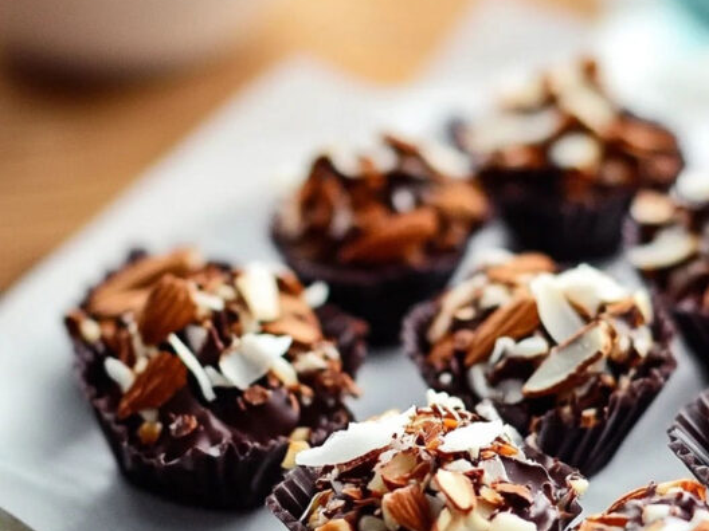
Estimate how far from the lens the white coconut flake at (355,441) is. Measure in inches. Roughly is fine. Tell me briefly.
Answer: Roughly 16in.
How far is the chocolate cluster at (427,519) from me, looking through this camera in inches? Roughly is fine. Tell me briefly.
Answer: The chocolate cluster at (427,519) sits about 16in away.
